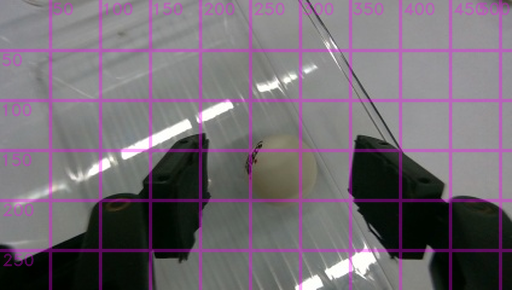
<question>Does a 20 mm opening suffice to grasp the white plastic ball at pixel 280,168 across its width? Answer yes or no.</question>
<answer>no</answer>
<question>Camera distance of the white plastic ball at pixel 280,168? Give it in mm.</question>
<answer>about 153 mm</answer>
